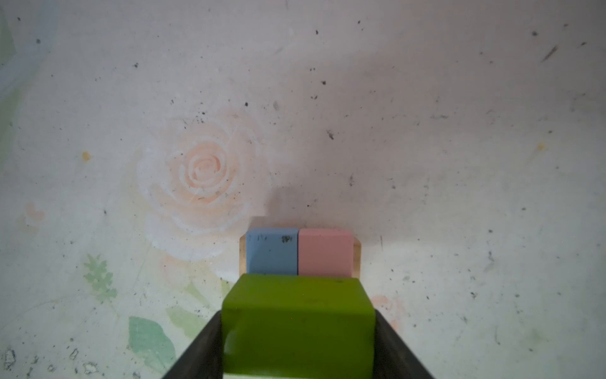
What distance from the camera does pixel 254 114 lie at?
139 millimetres

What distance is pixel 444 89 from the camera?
5.12 inches

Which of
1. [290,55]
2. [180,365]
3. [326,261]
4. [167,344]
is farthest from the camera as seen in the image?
[167,344]

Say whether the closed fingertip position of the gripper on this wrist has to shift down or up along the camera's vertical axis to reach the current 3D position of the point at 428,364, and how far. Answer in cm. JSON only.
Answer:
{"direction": "down", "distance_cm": 5.4}

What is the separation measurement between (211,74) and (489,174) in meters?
0.19

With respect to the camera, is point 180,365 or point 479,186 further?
point 479,186

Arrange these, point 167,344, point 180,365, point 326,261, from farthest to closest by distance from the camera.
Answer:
1. point 167,344
2. point 326,261
3. point 180,365

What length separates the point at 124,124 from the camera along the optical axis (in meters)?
0.15

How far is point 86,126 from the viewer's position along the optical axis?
0.487ft

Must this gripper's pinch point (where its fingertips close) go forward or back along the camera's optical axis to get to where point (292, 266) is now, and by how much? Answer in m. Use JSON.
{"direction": "forward", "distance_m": 0.021}

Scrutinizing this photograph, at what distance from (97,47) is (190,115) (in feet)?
0.25

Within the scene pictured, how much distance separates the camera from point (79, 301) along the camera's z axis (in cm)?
16.0

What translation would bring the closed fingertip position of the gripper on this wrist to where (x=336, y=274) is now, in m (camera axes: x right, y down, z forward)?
(0.022, -0.013, 0.020)

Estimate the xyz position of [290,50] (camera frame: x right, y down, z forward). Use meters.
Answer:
(-0.004, -0.089, 0.135)

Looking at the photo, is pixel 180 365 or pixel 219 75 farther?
pixel 219 75

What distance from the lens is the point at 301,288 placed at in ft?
0.32

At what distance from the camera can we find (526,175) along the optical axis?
131mm

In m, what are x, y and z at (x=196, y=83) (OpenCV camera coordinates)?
(-0.067, -0.073, 0.141)

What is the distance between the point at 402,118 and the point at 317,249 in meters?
0.09

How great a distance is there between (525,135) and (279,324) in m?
0.17

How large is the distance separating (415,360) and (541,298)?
0.459 feet

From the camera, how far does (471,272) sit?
13.8 centimetres

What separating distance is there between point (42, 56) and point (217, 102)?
0.414 ft

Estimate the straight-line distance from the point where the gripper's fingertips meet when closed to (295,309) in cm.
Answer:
1.6

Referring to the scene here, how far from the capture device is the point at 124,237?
0.15 meters

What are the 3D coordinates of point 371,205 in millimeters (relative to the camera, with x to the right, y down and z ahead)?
(49, 3, 139)

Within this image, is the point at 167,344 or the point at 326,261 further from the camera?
the point at 167,344
